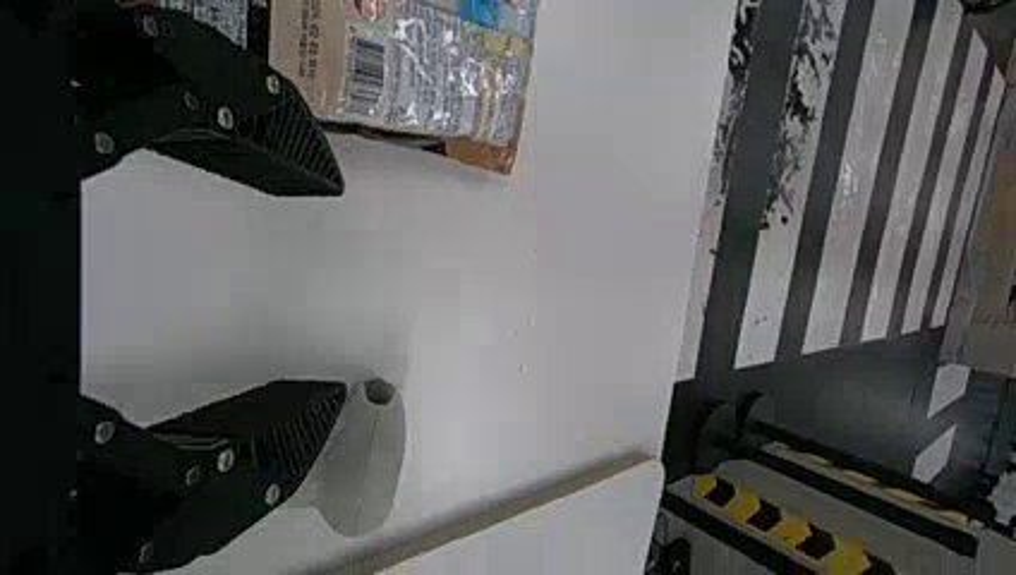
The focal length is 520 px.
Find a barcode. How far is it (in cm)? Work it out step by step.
Position in the image: (367, 51)
Opposite edges: (366, 39), (366, 116)
Apparent span = 116 - 39 = 77 px
Physical span ≈ 3.3 cm
Distance = focal length · physical span / apparent span = 520 · 3.3 / 77 = 22.3 cm
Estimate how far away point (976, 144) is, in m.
4.337
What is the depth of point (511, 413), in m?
0.396
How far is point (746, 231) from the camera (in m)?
2.107
